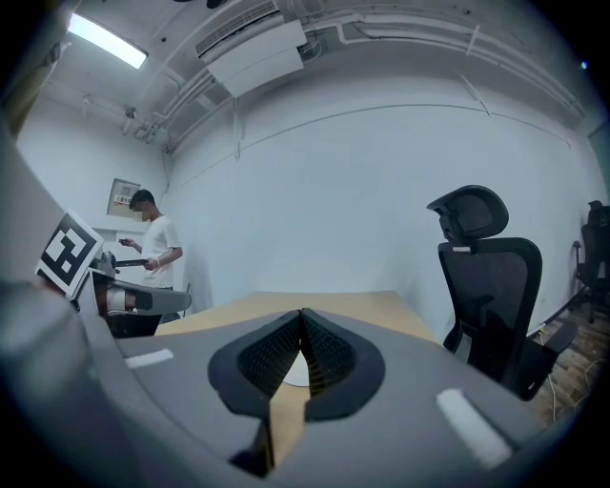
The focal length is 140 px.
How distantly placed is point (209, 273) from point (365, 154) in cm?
172.6

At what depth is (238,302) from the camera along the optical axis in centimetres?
80.4

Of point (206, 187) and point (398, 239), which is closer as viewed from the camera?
point (398, 239)

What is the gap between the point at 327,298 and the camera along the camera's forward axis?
79.6cm

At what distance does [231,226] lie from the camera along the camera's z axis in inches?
47.85

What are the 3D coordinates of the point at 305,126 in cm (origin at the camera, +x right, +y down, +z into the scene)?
(1.5, -98.1, 105.3)

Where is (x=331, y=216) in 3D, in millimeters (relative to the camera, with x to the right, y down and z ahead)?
(180, -155, 932)

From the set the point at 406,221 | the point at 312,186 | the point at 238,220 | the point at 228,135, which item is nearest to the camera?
the point at 406,221

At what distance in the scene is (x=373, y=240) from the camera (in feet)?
2.75

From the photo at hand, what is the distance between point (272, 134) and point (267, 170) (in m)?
0.39

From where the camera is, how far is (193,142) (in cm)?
163.5

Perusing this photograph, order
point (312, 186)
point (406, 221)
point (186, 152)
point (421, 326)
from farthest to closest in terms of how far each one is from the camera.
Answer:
point (186, 152)
point (312, 186)
point (406, 221)
point (421, 326)

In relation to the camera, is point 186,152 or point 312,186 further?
point 186,152

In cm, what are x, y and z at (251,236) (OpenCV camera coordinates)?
(-42.6, -2.9, 113.1)

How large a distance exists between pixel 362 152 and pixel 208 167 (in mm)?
1649

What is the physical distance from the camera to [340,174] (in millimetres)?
931

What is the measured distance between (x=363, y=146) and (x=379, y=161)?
0.557 ft

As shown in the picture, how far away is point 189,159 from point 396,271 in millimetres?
2746

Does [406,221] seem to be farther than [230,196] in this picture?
No

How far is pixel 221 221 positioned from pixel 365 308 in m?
1.35

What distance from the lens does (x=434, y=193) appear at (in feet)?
2.38

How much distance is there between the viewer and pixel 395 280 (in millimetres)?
779

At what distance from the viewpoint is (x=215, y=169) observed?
1370mm
